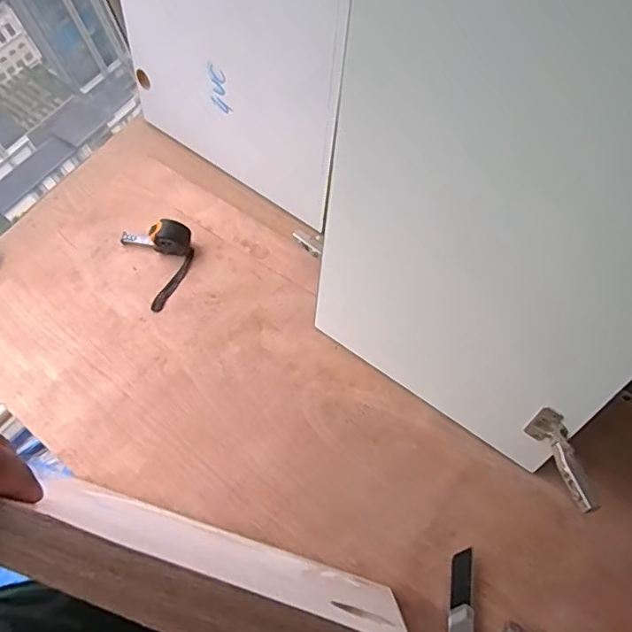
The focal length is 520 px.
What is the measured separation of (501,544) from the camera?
619mm

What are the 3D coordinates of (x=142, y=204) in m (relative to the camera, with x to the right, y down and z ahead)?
(-0.288, -0.184, 0.869)

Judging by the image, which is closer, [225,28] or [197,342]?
[197,342]

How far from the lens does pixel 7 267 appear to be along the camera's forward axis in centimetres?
87.0

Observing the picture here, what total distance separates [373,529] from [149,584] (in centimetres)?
47.8

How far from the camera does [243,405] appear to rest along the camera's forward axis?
0.717 m

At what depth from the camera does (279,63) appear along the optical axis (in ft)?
2.858

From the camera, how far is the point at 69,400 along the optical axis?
748 millimetres

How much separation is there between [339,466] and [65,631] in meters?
0.435

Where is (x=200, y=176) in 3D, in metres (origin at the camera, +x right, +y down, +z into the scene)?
(-0.198, -0.239, 0.900)

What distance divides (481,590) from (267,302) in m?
0.464

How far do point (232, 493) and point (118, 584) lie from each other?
0.478m

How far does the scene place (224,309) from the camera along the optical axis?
2.587ft

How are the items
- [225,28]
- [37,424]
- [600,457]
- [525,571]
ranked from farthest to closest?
[225,28] → [37,424] → [600,457] → [525,571]

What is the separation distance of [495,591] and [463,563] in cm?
4.7

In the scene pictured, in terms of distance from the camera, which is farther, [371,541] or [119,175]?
[119,175]

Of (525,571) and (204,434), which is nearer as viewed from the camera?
(525,571)

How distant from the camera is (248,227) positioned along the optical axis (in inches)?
33.25

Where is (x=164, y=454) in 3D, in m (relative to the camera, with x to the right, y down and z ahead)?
(-0.203, 0.185, 0.701)

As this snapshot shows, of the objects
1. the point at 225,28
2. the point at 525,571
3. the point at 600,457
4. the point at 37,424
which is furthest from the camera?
the point at 225,28

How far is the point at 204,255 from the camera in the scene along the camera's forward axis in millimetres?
826

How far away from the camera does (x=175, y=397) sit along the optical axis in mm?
732

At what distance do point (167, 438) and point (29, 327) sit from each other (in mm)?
298
